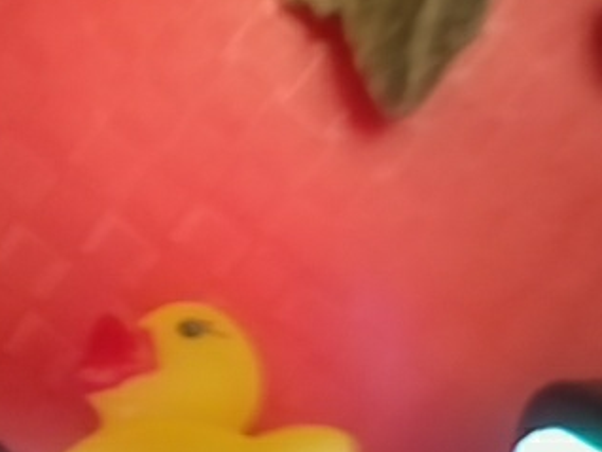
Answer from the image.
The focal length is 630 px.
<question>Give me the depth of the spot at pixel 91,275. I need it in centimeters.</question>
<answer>~8.6 centimeters</answer>
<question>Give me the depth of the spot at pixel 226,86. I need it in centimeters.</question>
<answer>~8.6 centimeters</answer>
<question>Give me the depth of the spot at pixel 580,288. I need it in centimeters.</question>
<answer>~9.0 centimeters</answer>
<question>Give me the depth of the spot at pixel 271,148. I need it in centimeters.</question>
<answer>~8.7 centimeters</answer>
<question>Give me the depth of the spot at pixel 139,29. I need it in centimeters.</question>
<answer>~8.5 centimeters</answer>
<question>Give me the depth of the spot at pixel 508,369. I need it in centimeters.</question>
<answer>~9.0 centimeters</answer>
